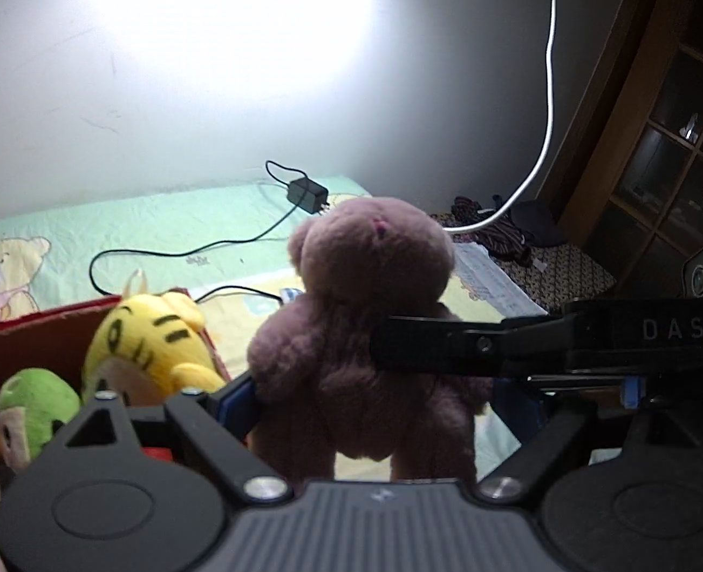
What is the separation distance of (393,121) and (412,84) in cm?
9.4

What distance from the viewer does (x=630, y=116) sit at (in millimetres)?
1122

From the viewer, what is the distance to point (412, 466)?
0.402 feet

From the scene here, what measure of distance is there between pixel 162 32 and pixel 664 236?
5.227 ft

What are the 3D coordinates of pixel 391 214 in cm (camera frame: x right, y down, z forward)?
(1.5, -2.6, 14.6)

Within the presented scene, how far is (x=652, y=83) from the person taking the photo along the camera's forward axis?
3.330 ft

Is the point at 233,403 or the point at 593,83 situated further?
the point at 593,83

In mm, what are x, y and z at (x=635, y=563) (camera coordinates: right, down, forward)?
(38, 39, 35)

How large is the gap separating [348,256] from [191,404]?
0.073 metres

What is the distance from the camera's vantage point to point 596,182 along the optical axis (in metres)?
1.302

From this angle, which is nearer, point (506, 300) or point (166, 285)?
point (166, 285)

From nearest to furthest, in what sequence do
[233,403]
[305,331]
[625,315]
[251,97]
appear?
[625,315] → [233,403] → [305,331] → [251,97]

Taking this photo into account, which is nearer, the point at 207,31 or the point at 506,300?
the point at 207,31

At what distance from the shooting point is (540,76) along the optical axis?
0.982 meters

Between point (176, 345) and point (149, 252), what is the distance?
0.352 m

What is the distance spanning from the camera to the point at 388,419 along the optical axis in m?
0.124

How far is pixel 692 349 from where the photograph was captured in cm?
7.3

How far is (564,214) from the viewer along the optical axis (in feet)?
4.742

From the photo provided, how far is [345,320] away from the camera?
5.44 inches

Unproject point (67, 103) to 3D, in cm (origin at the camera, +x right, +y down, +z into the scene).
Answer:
(-43.1, -26.1, 43.9)

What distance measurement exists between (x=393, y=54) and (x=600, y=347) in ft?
2.579

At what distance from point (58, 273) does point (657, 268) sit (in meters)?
1.696

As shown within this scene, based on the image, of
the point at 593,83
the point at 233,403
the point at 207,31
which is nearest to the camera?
the point at 233,403
